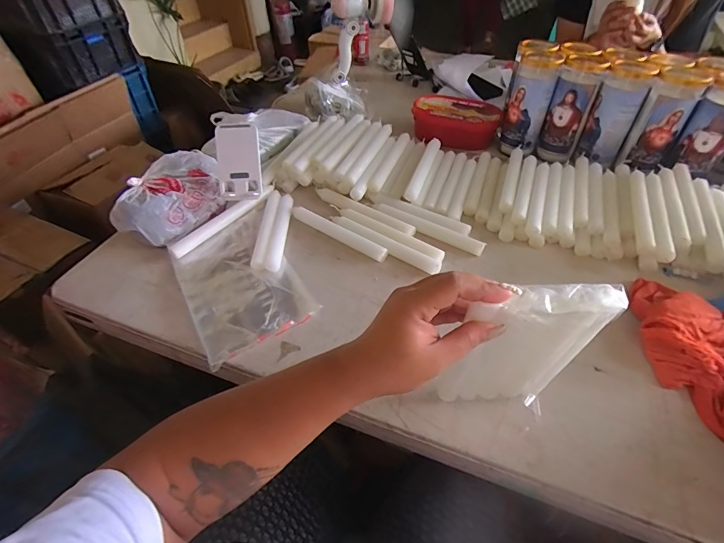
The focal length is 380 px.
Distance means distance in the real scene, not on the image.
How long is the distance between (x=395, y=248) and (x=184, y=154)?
388 mm

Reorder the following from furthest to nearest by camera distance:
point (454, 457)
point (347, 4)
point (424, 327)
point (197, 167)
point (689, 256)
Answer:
point (347, 4)
point (197, 167)
point (689, 256)
point (454, 457)
point (424, 327)

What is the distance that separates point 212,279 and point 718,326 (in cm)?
66.1

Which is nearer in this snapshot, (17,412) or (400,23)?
(17,412)

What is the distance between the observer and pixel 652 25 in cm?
98.0

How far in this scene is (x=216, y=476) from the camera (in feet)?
0.954

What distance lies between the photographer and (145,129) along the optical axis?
83.73 inches

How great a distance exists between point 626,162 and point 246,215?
70.4 cm

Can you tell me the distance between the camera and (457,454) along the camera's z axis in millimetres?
408

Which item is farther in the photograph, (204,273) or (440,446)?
(204,273)

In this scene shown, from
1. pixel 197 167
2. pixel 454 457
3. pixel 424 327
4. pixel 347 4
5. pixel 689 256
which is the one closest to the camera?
pixel 424 327

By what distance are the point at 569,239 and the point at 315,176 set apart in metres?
0.446

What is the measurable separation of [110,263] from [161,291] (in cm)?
11.4

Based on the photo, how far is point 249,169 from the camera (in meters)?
0.635

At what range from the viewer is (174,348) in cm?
50.6

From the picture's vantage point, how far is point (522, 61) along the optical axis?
709 mm

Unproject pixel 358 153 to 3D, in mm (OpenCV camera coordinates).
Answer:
(-6, -229, 735)

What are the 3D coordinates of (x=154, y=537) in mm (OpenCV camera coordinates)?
(-148, 189, 275)

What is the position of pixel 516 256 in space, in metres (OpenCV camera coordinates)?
(0.242, -0.023, 0.591)

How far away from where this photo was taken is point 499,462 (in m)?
0.396

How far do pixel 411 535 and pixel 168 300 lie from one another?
1.488 feet

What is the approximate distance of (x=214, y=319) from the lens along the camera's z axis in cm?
52.0

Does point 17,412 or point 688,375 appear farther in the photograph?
point 17,412
